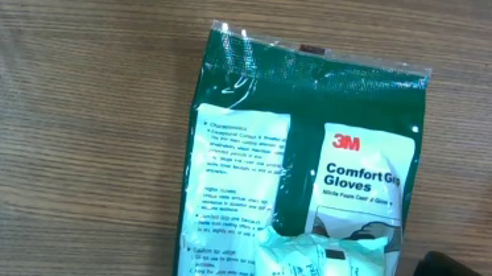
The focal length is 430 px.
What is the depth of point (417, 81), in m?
0.246
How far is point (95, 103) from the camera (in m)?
0.241
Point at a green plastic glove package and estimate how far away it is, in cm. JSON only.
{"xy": [309, 114], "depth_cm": 23.5}
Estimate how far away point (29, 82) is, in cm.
23.7
